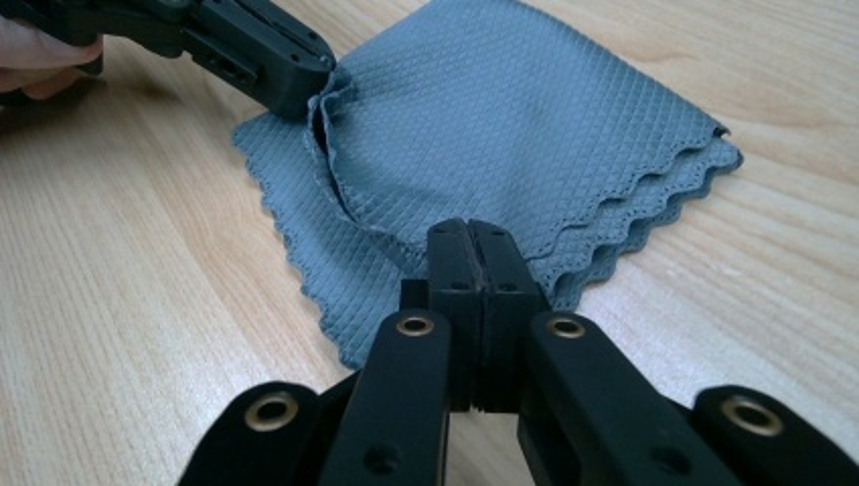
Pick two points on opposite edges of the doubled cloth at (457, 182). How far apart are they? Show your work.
True span ≈ 11.1 cm
Edge pixels: (305, 278), (636, 71)
Apparent span = sqrt((636 - 305)^2 + (278 - 71)^2) = 390 px
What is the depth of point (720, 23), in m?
0.17
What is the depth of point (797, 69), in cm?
14.8
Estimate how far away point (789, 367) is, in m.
0.10
